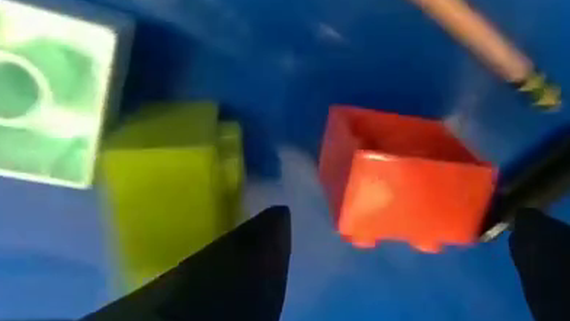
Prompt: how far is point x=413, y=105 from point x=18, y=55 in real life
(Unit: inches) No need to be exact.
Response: 3 in

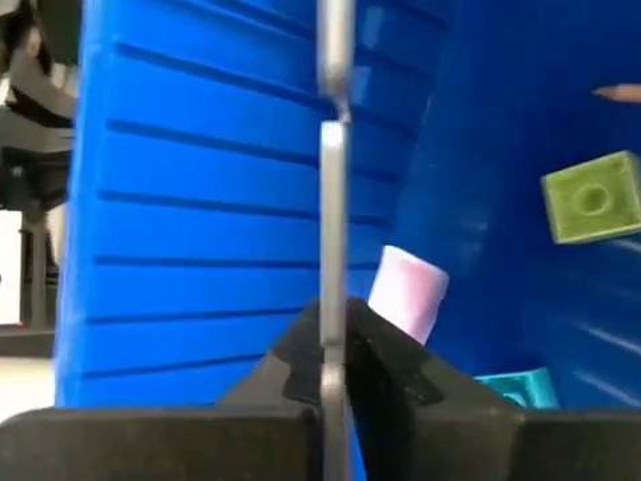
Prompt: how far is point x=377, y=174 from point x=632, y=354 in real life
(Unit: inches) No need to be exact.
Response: 6 in

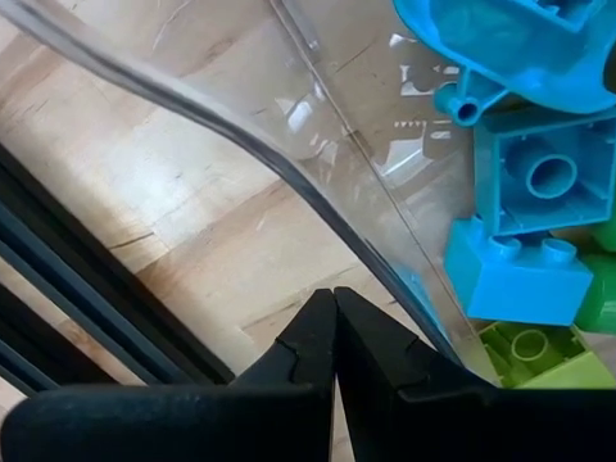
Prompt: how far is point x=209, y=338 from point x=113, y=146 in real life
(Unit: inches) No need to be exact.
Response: 3 in

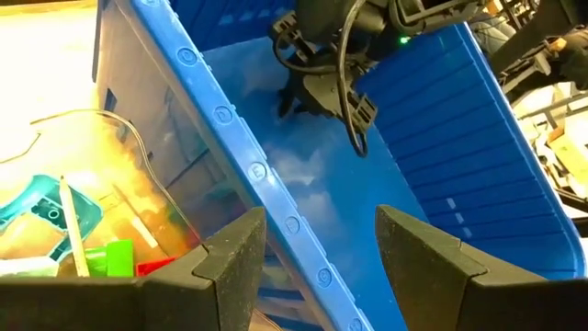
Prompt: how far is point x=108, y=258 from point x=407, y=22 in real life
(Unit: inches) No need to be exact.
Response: 12 in

